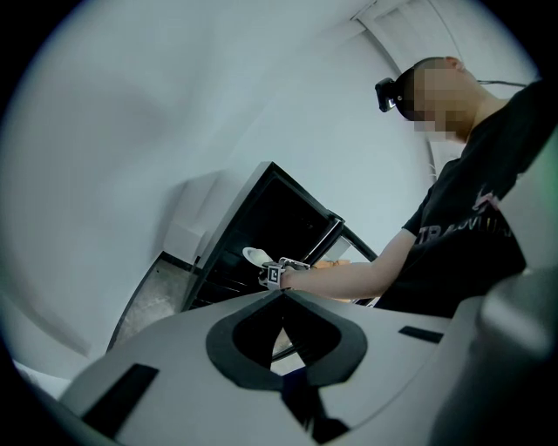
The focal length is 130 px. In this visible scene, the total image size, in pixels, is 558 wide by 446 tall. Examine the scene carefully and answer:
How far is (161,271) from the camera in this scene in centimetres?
71.2

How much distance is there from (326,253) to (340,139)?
0.900 metres

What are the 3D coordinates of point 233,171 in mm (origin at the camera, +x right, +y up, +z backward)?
(-314, 345, -801)

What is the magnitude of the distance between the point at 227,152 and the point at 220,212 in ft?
1.322

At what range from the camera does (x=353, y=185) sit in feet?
3.500

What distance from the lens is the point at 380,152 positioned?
98.9 cm

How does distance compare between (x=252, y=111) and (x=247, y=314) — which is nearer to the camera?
(x=247, y=314)

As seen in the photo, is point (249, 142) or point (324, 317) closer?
point (324, 317)

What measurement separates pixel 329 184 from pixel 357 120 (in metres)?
0.617

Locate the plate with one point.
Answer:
(255, 255)

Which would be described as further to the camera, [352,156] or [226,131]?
[352,156]

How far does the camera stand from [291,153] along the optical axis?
0.858 metres

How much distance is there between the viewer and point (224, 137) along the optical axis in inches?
26.65

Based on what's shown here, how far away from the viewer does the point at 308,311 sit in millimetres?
72

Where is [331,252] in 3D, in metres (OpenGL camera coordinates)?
(0.224, -0.126, -0.555)

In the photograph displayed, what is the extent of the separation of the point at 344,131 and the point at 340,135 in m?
0.061

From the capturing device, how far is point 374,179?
1086mm

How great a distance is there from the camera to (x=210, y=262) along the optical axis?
512 mm
